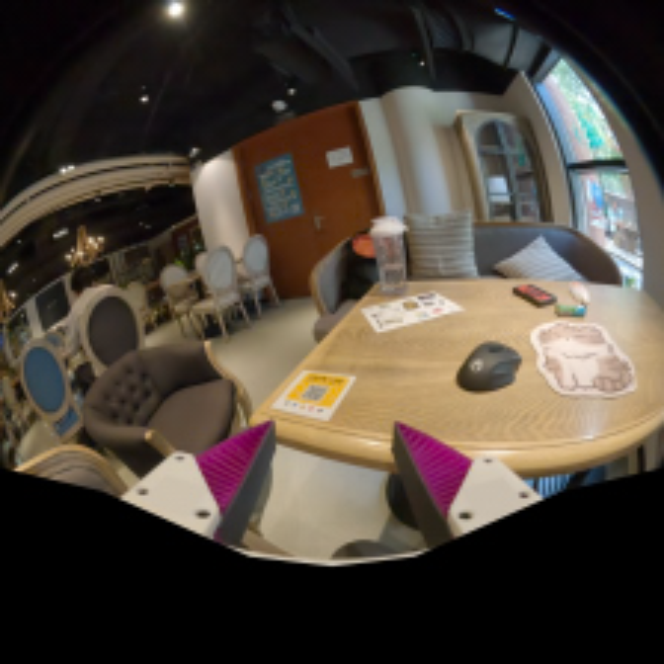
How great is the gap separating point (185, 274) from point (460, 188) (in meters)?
3.73

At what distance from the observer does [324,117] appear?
93.17 inches

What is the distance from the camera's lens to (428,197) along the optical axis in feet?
7.80

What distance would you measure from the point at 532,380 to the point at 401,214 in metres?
2.80

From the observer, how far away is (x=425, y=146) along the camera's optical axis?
208.7 cm

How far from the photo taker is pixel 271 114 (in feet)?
7.58

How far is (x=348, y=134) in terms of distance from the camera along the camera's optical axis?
2.42 metres

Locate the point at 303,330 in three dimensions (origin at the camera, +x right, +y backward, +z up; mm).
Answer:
(-293, -2637, 5)

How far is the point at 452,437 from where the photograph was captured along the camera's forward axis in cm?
25.9

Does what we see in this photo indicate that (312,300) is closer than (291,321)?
No

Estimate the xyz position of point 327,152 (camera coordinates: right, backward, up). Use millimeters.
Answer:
(-61, -2613, 2168)

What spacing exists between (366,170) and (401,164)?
0.45m

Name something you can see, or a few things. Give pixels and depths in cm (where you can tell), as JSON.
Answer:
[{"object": "mouse", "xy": [490, 369], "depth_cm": 30.3}, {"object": "yellow card", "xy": [315, 392], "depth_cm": 40.4}, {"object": "wooden table", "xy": [386, 386], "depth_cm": 37.6}, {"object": "printed sheet", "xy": [582, 360]}]

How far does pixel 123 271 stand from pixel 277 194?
15.770 feet

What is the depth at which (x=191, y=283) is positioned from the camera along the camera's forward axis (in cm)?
338.7

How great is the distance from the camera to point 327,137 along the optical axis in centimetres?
250.6

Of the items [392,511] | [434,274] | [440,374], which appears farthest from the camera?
[434,274]

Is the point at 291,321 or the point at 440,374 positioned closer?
the point at 440,374
